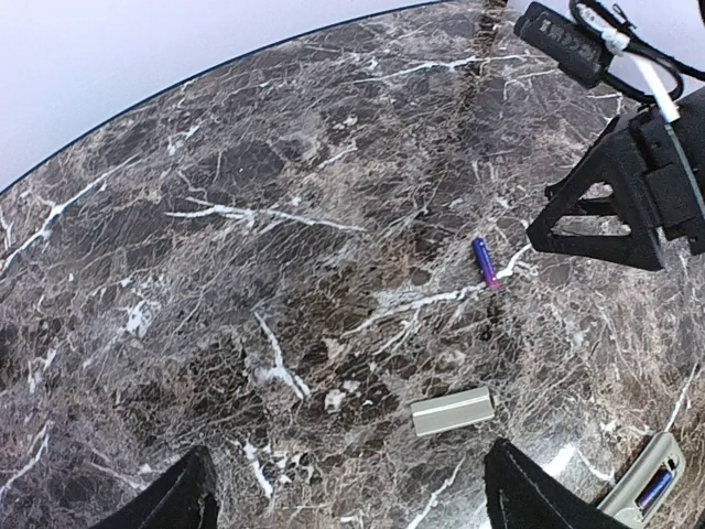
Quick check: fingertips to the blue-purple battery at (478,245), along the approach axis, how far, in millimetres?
around 212 millimeters
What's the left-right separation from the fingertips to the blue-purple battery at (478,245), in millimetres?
106 millimeters to the right
